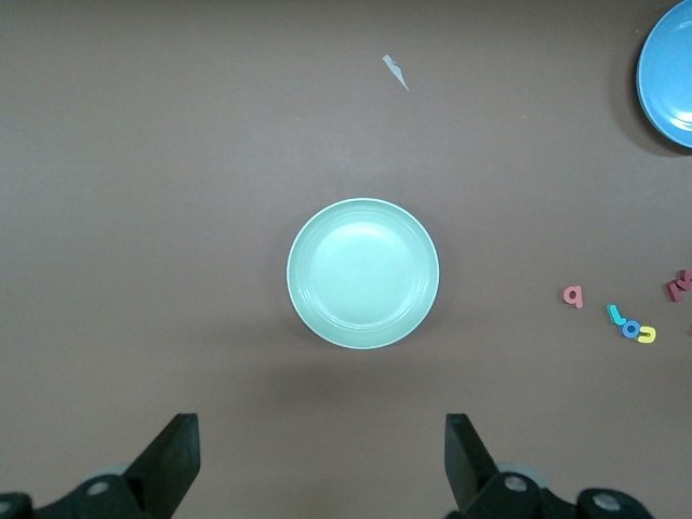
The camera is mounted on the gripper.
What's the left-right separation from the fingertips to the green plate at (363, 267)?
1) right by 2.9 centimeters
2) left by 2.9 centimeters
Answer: 1)
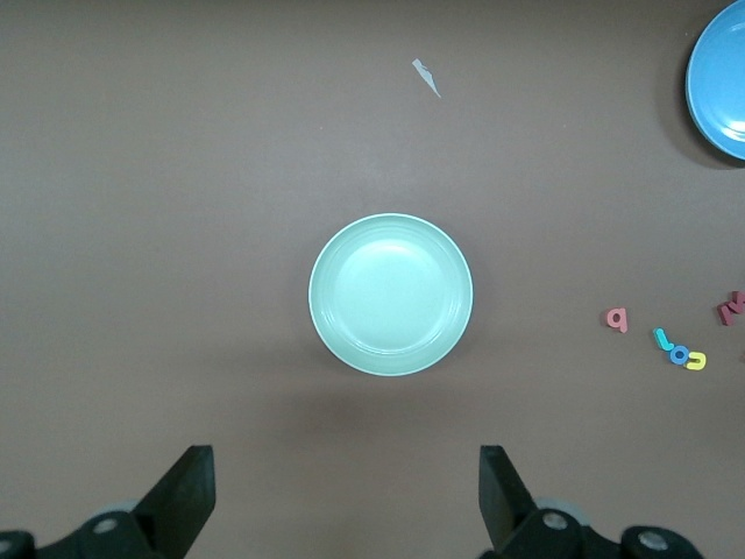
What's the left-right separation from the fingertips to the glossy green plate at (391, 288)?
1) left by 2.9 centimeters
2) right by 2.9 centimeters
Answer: 2)
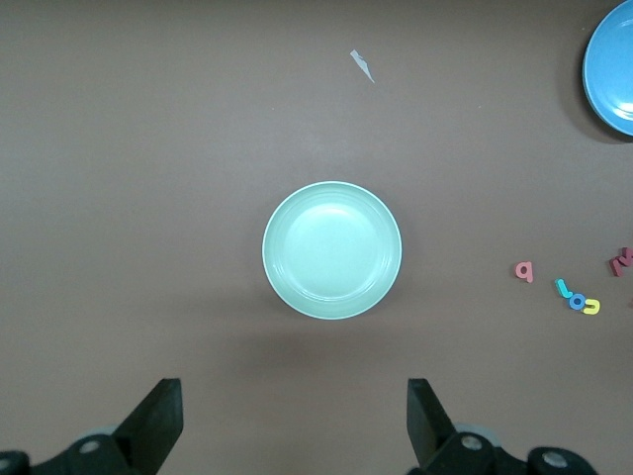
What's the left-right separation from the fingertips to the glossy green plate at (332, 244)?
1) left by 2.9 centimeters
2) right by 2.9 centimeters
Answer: 2)
